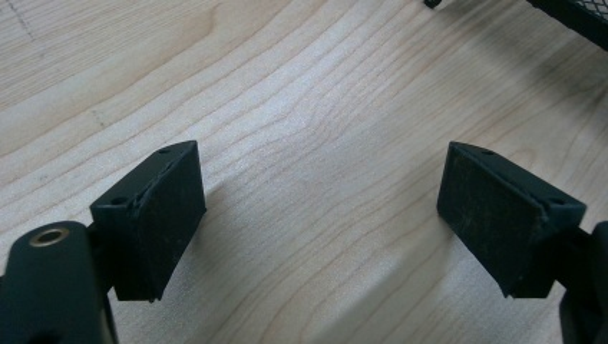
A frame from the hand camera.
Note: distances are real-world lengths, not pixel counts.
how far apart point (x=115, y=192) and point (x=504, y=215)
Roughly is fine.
~9 cm
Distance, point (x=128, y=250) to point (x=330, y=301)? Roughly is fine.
~6 cm
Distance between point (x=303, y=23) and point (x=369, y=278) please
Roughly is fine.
~11 cm
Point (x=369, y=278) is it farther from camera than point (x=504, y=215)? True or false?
true
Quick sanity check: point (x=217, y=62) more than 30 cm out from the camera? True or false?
false
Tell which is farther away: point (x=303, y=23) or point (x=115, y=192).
point (x=303, y=23)
